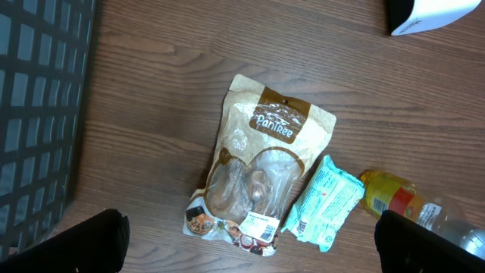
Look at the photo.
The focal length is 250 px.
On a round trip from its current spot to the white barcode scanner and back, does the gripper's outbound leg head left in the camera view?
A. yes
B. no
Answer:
B.
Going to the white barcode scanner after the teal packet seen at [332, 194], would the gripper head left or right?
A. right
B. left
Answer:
A.
